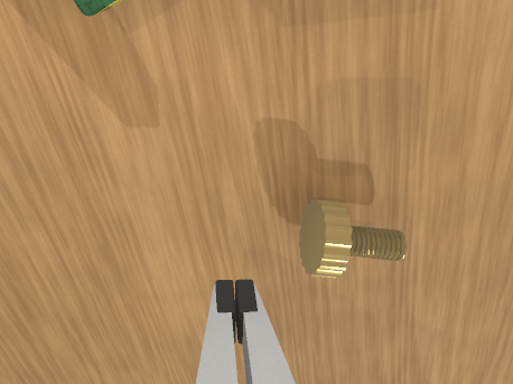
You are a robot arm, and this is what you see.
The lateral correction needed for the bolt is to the right.
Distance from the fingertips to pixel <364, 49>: 12.3 centimetres.
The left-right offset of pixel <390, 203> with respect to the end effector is 8.9 centimetres to the right.
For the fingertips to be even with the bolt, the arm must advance 1.5 centimetres.
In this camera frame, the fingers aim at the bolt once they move up.
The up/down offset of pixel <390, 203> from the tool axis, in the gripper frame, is 1.5 centimetres up.
